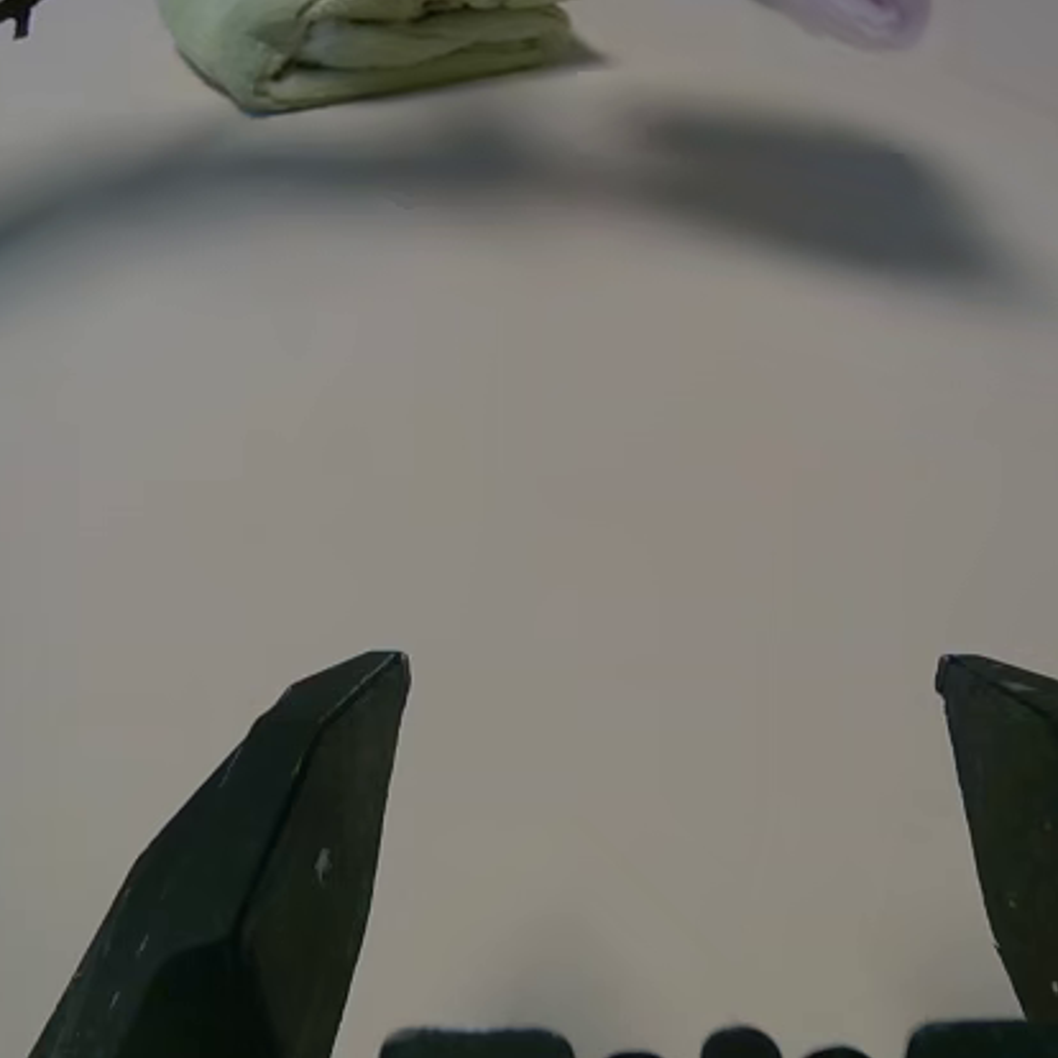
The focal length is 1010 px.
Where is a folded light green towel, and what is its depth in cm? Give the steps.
Position in the image: (374, 44)
Opposite edges: (180, 52), (566, 52)
Apparent size = 566 - 180 = 386 px
Actual size ~ 18.5 cm
Depth = focal length * actual size / apparent size = 1010 * 18.5 / 386 = 48.4 cm
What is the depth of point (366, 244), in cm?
35.4
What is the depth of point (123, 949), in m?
0.074
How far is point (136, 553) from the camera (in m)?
0.244
